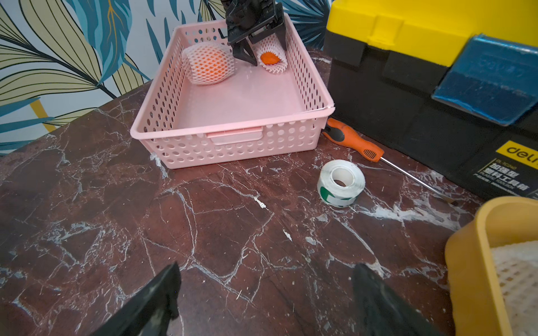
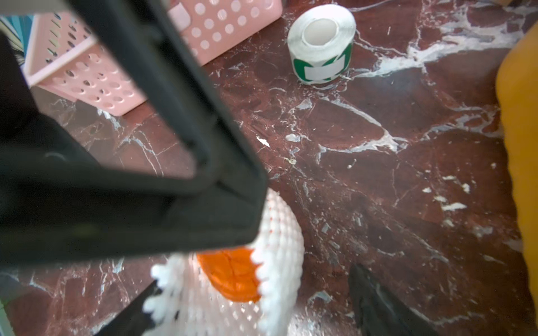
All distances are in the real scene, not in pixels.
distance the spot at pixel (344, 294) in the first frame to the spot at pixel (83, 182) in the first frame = 395 mm
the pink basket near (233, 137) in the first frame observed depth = 242 mm
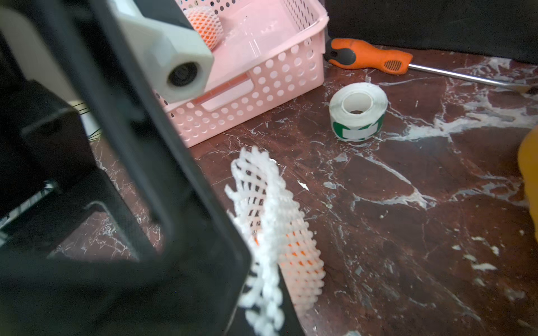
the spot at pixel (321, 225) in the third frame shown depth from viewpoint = 185 mm
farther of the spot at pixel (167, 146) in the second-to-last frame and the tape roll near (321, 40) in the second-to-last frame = the spot at pixel (167, 146) in the second-to-last frame
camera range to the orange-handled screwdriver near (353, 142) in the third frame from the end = 281 mm
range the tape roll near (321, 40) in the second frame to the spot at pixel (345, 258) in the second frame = 162 mm
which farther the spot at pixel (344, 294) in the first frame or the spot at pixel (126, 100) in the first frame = the spot at pixel (126, 100) in the first frame
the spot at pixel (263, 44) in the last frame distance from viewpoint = 343 mm
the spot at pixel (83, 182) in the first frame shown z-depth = 298 mm
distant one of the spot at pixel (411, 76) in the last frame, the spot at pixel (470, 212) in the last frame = the spot at pixel (411, 76) in the last frame
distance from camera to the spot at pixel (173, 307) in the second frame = 79 mm
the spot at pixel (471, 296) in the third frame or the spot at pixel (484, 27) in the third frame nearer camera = the spot at pixel (471, 296) in the third frame
